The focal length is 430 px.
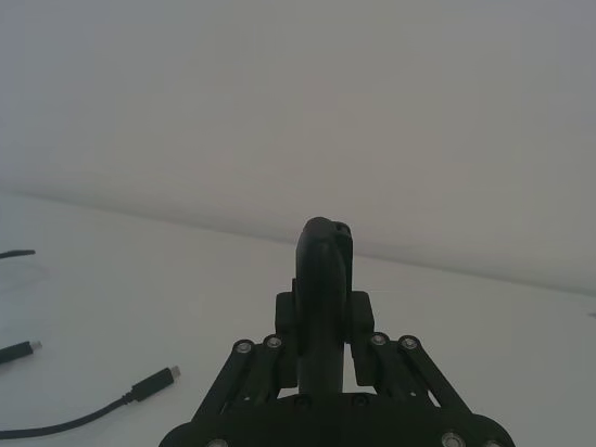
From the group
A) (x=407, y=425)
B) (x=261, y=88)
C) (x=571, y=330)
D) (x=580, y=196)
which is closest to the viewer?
(x=407, y=425)

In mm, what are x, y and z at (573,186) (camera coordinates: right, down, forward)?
(239, -33, 366)

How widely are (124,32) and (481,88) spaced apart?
0.379 m

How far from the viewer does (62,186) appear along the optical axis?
0.617 metres

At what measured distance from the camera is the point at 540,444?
0.246 metres

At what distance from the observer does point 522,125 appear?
36.2cm

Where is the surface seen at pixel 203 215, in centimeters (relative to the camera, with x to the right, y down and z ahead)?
(-11.8, -1.0, 53.7)

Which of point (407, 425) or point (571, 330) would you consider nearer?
point (407, 425)

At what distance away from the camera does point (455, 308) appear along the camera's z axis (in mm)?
337

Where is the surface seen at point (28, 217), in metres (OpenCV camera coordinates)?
(-0.319, -0.007, 0.505)

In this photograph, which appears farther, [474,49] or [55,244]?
[55,244]

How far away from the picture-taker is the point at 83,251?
16.64 inches

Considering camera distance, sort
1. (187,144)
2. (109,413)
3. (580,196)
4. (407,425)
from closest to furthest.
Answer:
(407,425) → (109,413) → (580,196) → (187,144)

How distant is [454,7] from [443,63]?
44 mm

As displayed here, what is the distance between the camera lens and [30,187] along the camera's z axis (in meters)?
0.646

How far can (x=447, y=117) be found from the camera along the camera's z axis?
1.250 ft

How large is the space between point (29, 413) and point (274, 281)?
18.9cm

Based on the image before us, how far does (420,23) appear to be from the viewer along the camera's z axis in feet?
1.175

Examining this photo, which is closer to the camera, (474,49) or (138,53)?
(474,49)

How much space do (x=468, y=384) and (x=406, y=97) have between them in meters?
0.246

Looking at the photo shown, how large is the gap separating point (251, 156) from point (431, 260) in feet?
0.734

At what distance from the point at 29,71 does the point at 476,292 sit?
591 millimetres

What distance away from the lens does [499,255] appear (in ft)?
1.351
